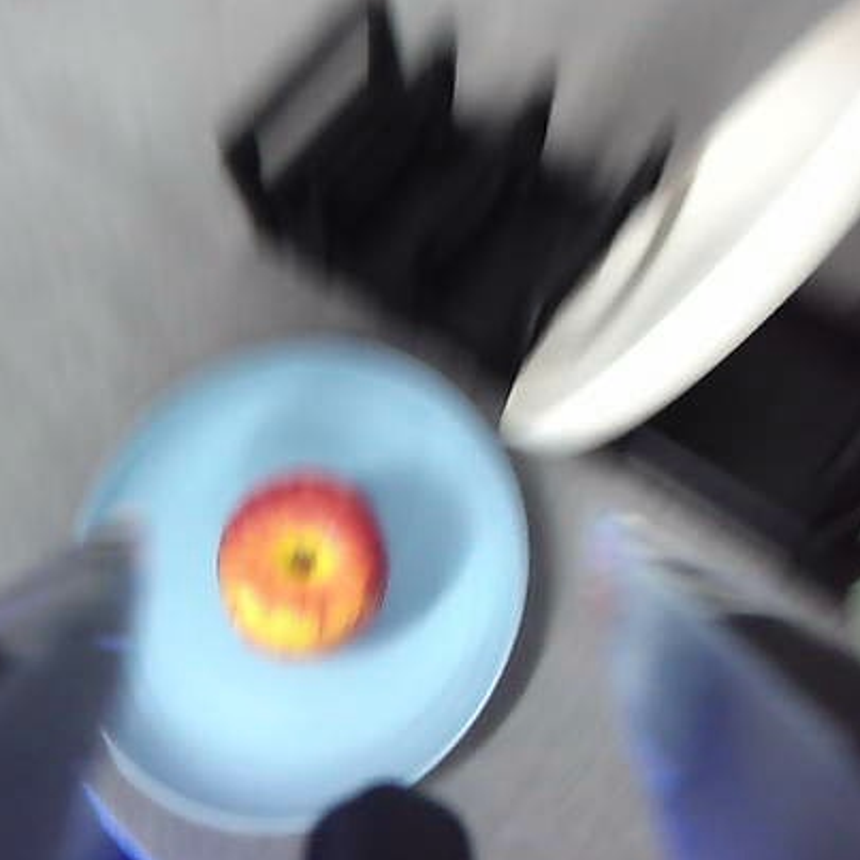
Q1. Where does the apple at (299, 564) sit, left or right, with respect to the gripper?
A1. left

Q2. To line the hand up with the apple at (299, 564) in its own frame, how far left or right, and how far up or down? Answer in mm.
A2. 27 mm to the left, 133 mm down

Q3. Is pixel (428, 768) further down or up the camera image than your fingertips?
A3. down

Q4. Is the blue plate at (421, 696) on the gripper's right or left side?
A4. right

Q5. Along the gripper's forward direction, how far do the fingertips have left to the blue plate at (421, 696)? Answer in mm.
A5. 195 mm

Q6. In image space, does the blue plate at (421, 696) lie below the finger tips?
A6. yes

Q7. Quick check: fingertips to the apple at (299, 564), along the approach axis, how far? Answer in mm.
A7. 192 mm

